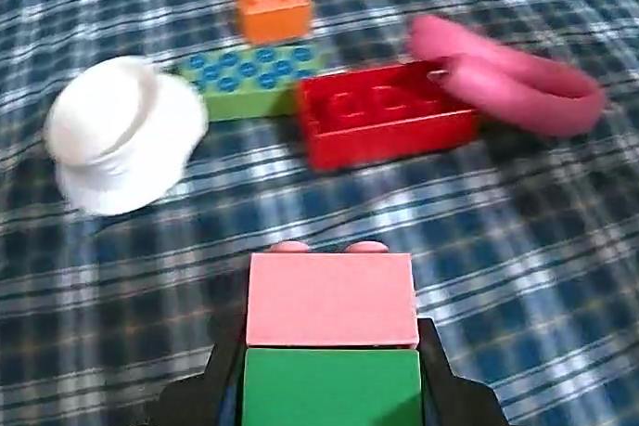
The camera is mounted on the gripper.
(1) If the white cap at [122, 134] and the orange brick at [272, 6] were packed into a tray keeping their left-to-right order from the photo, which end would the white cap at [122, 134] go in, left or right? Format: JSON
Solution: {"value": "left"}
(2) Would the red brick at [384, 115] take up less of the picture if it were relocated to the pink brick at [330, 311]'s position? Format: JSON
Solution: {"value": "no"}
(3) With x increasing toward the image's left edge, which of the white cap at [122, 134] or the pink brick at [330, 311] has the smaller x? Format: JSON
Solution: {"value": "the pink brick"}
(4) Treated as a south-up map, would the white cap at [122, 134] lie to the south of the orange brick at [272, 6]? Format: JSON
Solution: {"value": "no"}
